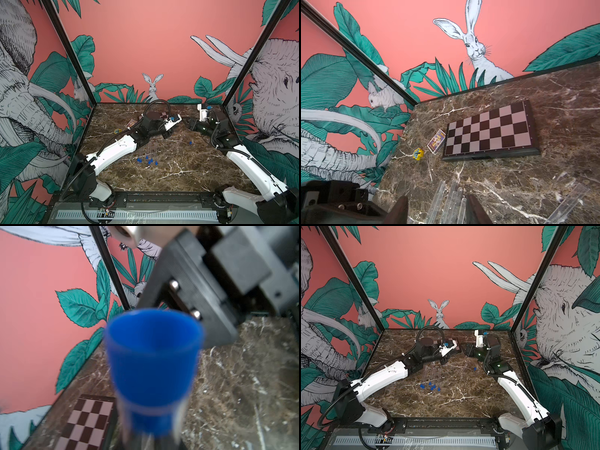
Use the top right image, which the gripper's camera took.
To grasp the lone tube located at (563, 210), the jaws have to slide right.
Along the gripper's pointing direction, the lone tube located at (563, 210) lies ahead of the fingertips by 10 centimetres.
